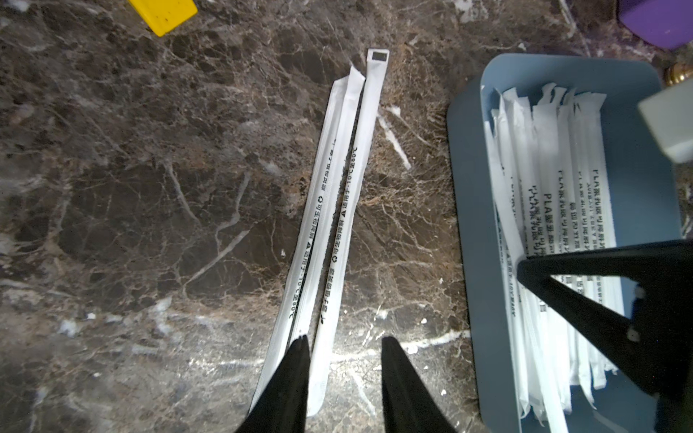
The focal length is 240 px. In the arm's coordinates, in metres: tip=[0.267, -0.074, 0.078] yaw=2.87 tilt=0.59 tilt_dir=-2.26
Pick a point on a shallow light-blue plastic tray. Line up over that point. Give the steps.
Shallow light-blue plastic tray: at (468, 224)
Where the gripper would land: (315, 302)
Offset right in the picture ≈ 0.111 m
Offset up in the picture ≈ 0.045 m
Picture right, in the arm's axes = (cos(yaw), sin(yaw)) = (cos(2.87), sin(2.87)) = (-0.963, 0.268)
Picture up, in the arm's axes = (-sin(yaw), cos(yaw)) = (-0.268, -0.963)
Move = offset right × picture right + offset up × picture up = 0.111 × (-0.963, 0.268) + 0.045 × (-0.268, -0.963) = (-0.119, -0.014) m
Goal = tip + move = (0.267, -0.074) + (-0.119, -0.014) = (0.148, -0.088) m
Length of the move = √((-0.119)² + (-0.014)²) = 0.120 m
Lined up to begin with (within 0.02 m)? 0.120 ≥ 0.02, so no
